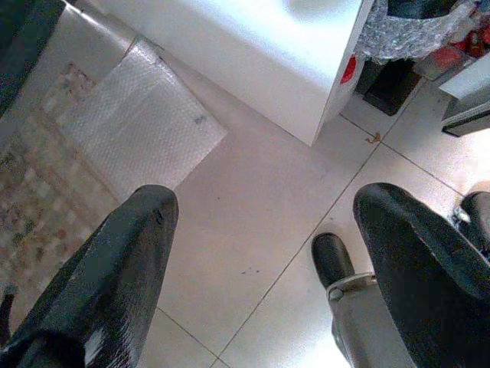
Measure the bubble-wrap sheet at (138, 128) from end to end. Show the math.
Physical size: about 28.1 cm
Opposite edges: (95, 167), (185, 88)
Size in pixels = sqrt((185 - 95)^2 + (167 - 88)^2) = 120 px
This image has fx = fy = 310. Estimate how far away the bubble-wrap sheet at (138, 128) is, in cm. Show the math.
Depth = focal length * physical size / size in pixels = 310 * 28.1 / 120 = 72.6 cm
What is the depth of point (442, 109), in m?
0.601
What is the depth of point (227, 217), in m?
0.670
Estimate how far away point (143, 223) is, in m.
0.074
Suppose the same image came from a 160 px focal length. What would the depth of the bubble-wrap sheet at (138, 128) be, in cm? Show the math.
Depth = focal length * physical size / size in pixels = 160 * 28.1 / 120 = 37.5 cm
